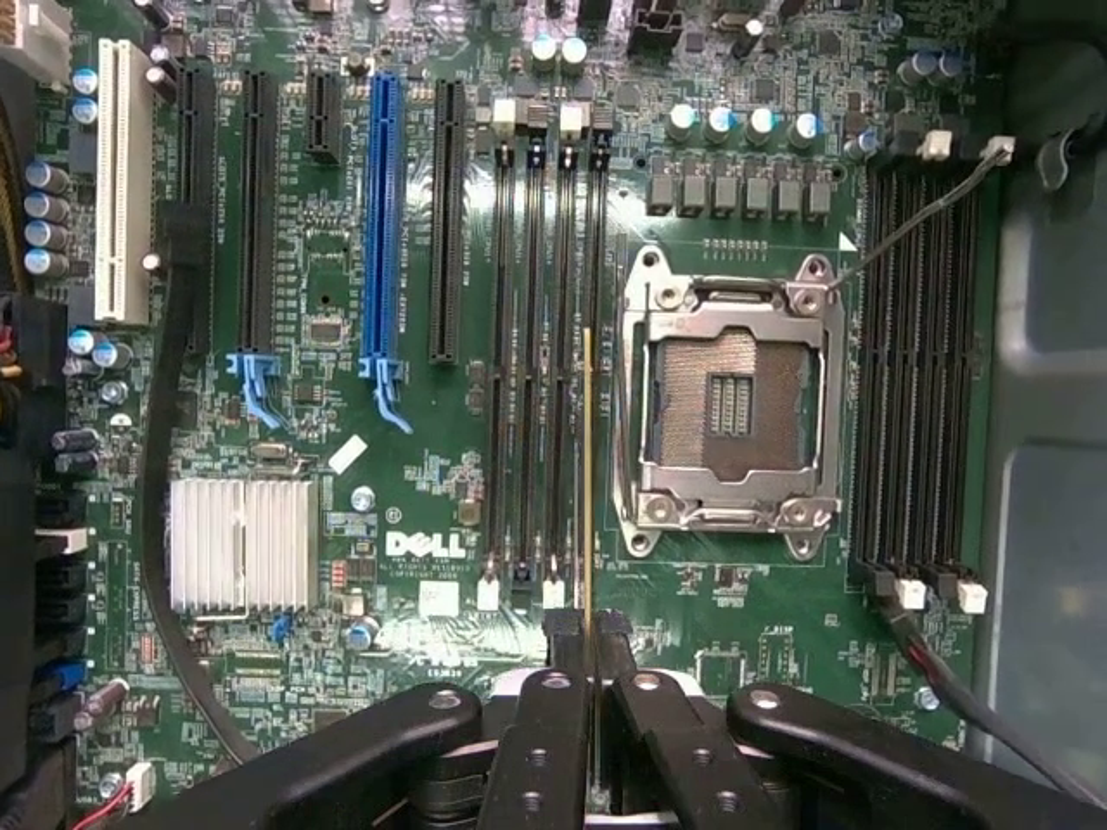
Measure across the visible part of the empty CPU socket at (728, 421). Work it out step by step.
Actual span ≈ 8.4 cm
Edges: (725, 531), (733, 277)
Span in pixels = sqrt((733 - 725)^2 + (531 - 277)^2) = 254 px
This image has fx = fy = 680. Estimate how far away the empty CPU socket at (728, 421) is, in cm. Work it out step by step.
Depth = focal length * actual span / span in pixels = 680 * 8.4 / 254 = 22.5 cm
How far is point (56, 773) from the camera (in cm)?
21.8
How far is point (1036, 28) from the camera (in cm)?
21.6
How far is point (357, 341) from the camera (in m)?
0.225
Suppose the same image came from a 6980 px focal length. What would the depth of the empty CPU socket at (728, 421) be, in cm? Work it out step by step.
Depth = focal length * actual span / span in pixels = 6980 * 8.4 / 254 = 230.8 cm
